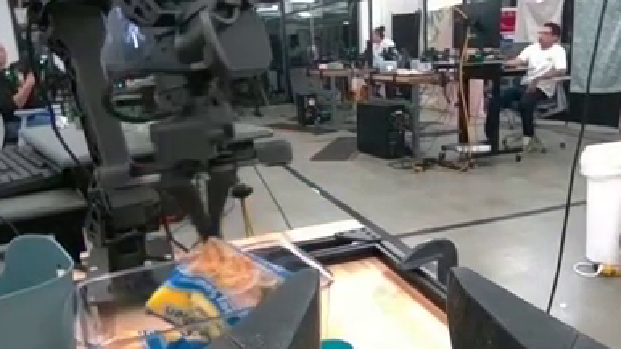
<question>How far do I shift left or right to line up with the container located at <177, 314> (cm)? Roughly is fine. Count right as positive.</question>
<answer>-17</answer>
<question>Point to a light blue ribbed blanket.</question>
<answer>Light blue ribbed blanket not visible.</answer>
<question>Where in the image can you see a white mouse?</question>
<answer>Can't see any white mouse.</answer>
